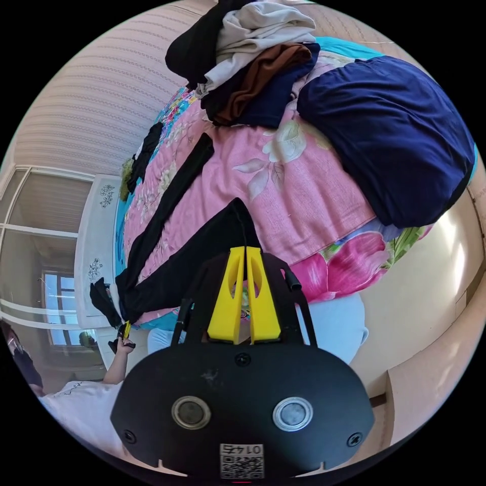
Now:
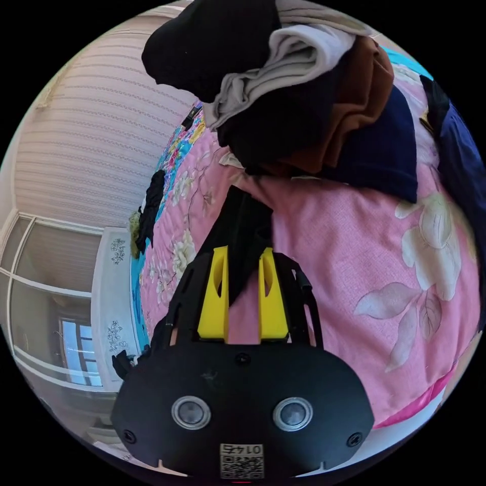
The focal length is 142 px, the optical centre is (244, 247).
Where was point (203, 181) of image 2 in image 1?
[190, 129]
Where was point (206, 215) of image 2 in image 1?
[188, 149]
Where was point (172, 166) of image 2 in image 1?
[170, 120]
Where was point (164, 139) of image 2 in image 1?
[167, 96]
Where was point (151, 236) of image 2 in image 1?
[142, 175]
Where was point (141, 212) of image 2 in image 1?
[135, 159]
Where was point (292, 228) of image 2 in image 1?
[222, 146]
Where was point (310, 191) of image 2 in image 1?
[234, 131]
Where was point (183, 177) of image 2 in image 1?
[178, 127]
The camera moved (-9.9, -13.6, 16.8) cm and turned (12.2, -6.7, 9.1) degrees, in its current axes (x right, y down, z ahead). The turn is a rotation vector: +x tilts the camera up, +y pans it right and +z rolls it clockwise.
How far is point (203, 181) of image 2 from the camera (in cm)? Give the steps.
Match in image 1: (190, 129)
Lens distortion: too large to triangulate
Estimated depth ≈ 31.9 cm
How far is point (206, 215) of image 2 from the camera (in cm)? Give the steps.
Match in image 1: (188, 149)
Lens distortion: too large to triangulate
Estimated depth ≈ 28.9 cm
